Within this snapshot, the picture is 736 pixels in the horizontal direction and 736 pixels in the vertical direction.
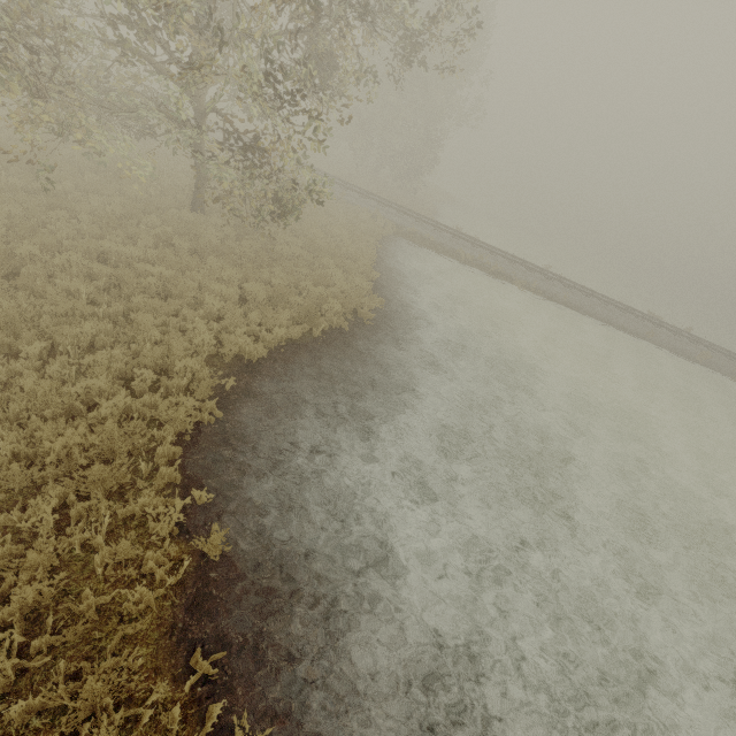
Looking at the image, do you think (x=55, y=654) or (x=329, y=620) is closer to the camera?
(x=55, y=654)

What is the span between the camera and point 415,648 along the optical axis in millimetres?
5359

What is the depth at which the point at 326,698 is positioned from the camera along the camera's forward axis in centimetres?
452

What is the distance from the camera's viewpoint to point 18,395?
5.79 m

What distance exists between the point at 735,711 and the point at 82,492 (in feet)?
37.5

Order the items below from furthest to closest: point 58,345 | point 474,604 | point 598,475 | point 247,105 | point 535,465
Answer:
1. point 247,105
2. point 598,475
3. point 535,465
4. point 58,345
5. point 474,604

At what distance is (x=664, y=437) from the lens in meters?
14.6

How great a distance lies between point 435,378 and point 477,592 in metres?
6.12

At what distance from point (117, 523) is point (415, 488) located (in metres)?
5.21

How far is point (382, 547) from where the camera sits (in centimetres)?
641

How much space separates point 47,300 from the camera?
7.43 metres

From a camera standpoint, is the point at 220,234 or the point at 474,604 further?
the point at 220,234

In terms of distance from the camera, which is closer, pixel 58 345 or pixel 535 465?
pixel 58 345

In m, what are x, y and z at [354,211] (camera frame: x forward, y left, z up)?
(22.86, 0.82, 9.75)

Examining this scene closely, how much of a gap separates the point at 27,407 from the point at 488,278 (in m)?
23.0

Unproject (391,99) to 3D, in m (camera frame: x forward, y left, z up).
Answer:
(26.70, -1.71, 19.48)

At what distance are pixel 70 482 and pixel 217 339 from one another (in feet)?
14.9

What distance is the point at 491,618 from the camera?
6176 mm

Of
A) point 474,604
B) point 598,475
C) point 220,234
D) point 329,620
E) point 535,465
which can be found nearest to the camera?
point 329,620

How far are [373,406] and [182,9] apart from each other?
852cm

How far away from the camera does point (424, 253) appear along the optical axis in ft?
73.9

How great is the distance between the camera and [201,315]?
9297 millimetres
